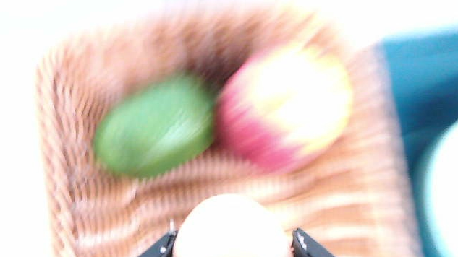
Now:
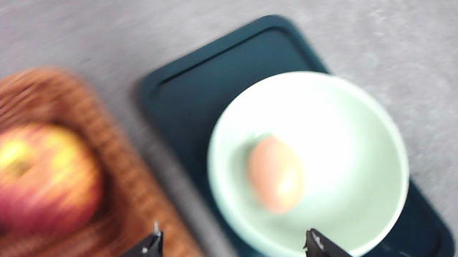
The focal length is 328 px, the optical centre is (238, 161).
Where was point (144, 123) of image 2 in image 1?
hidden
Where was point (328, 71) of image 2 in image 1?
out of view
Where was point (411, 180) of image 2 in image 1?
out of view
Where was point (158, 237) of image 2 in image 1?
on the gripper
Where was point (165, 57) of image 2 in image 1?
[373, 41]
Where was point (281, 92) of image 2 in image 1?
out of view
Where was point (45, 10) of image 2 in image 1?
out of view
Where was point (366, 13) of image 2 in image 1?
out of view
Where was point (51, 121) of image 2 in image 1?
hidden
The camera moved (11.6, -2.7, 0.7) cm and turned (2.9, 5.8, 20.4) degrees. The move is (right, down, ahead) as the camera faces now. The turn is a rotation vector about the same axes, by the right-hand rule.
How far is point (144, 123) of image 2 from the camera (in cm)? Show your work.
In image 1: hidden, so can't triangulate
Estimated depth ≈ 28.5 cm
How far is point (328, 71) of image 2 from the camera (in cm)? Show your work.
In image 1: out of view, so can't triangulate
Estimated depth ≈ 31.2 cm
